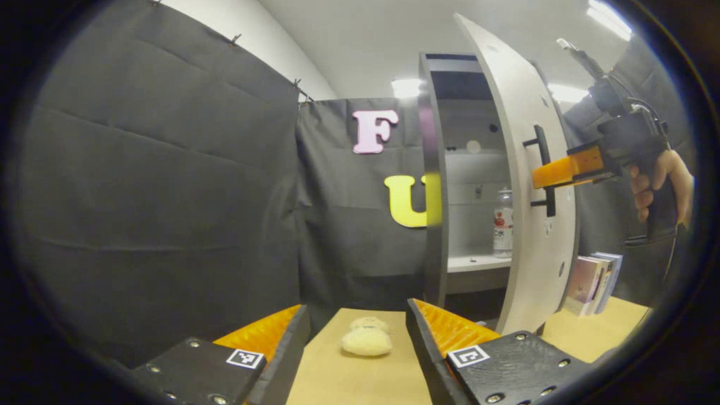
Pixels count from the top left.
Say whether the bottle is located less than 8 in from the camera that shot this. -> no
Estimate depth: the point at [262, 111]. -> 40.6 in
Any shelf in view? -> yes
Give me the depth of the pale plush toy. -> 20.9 in
